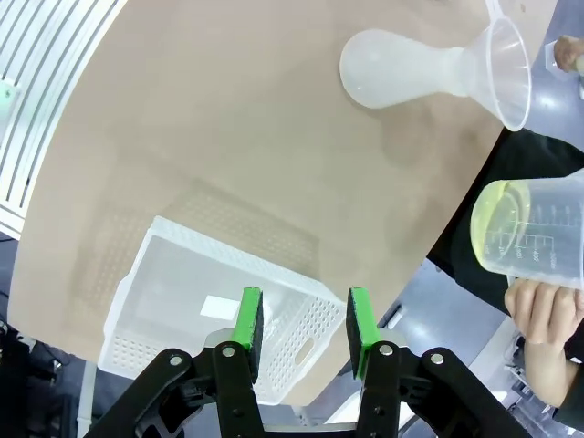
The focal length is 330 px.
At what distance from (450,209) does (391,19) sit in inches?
13.23

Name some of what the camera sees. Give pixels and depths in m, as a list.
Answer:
- white basket (183, 275): 0.412 m

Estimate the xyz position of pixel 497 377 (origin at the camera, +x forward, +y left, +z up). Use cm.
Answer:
(314.8, -245.5, -185.7)

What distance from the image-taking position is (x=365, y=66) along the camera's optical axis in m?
0.337

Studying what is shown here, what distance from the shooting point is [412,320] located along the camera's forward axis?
206.7 centimetres

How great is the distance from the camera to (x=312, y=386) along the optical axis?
60.0 cm

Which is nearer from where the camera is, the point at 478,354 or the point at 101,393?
the point at 101,393

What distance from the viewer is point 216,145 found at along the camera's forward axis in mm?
367

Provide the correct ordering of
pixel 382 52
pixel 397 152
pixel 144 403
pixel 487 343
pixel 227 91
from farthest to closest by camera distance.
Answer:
pixel 487 343 → pixel 397 152 → pixel 227 91 → pixel 382 52 → pixel 144 403

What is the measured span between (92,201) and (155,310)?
0.171 metres

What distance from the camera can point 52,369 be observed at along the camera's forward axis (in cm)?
117.9

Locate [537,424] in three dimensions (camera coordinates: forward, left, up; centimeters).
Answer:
(257.0, -286.5, -236.8)

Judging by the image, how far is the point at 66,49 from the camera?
35.4 cm

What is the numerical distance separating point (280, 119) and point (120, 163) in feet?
0.636

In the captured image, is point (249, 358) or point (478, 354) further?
point (478, 354)

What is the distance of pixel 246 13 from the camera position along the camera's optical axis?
12.51 inches

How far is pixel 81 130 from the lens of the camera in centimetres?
30.2

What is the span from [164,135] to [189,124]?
3.0 cm
